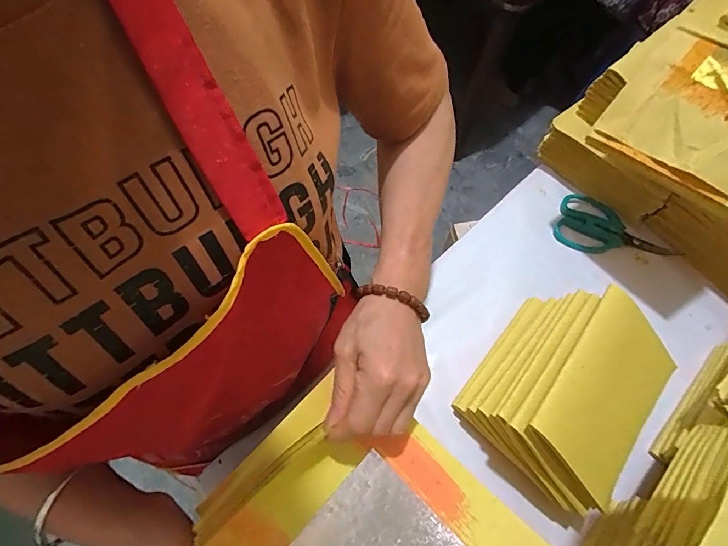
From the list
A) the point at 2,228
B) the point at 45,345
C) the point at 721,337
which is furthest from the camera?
the point at 721,337

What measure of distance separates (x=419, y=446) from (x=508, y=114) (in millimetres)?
1970

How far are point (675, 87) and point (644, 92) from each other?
24 mm

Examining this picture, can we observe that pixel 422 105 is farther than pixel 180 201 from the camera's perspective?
Yes

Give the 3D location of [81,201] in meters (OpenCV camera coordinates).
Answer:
(-0.105, -0.027, 0.144)

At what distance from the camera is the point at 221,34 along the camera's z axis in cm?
15.6

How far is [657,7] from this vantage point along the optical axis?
4.025ft

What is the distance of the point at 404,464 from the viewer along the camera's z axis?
31.4 centimetres

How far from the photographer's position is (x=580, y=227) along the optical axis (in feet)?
1.75

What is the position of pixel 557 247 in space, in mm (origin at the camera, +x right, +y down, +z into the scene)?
(256, -34, 521)

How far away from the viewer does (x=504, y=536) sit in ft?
0.96

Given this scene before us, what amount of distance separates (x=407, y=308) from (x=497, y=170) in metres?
1.69

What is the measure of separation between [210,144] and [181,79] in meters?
0.03

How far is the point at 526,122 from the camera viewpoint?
6.078 ft

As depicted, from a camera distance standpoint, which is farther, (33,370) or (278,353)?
(278,353)

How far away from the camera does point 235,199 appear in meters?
0.18

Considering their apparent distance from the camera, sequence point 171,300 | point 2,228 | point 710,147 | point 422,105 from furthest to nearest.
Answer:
1. point 710,147
2. point 422,105
3. point 171,300
4. point 2,228

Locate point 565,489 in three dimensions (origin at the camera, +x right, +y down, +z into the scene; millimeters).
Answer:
(171, 184, 340)

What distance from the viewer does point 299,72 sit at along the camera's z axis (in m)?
0.20

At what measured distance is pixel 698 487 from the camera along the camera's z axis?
308 millimetres

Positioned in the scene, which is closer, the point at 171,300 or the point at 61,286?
the point at 61,286

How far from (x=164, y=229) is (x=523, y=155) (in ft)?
6.28

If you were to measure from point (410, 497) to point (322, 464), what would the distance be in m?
0.07
